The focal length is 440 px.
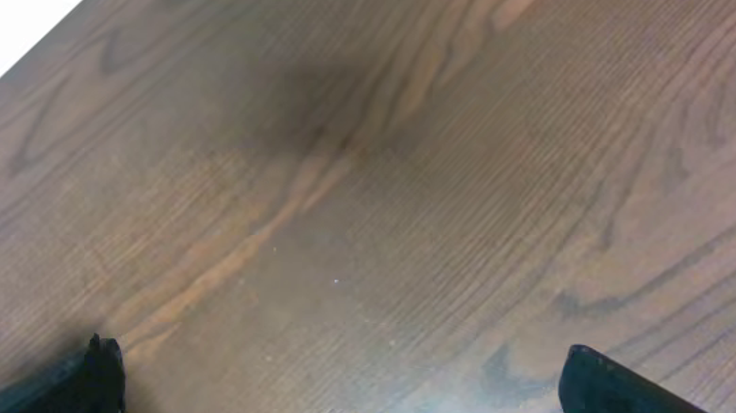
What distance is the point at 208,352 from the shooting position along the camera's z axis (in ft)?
1.166

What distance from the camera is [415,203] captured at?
35.8cm

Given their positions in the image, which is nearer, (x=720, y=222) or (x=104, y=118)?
(x=720, y=222)

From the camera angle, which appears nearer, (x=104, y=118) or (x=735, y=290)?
(x=735, y=290)

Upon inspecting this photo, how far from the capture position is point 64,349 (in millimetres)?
374

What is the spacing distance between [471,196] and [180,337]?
26.8 centimetres

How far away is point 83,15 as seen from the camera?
1.483 feet

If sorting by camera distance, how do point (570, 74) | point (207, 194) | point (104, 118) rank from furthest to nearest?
point (104, 118) > point (207, 194) > point (570, 74)

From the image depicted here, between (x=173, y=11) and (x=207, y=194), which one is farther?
(x=173, y=11)

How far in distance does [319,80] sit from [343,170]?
0.289 feet

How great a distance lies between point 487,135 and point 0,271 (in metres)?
0.468

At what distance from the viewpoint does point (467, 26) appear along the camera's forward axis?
1.264 ft

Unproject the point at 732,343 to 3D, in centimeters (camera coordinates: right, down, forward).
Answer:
(24.4, 9.2, 30.7)

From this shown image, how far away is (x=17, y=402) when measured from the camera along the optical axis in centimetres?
6.7

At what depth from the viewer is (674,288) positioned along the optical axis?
31.9 centimetres

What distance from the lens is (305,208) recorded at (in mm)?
370

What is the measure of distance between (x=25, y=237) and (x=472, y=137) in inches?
16.82

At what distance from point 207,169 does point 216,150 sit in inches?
0.76

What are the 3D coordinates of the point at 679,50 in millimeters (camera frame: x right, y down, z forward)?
(239, -120, 354)

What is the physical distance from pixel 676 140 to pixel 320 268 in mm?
286

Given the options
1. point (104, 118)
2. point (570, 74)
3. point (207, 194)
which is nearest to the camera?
point (570, 74)

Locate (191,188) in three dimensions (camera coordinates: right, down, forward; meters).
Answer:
(-0.160, -0.017, 0.390)

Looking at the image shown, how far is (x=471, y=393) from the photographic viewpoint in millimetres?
322
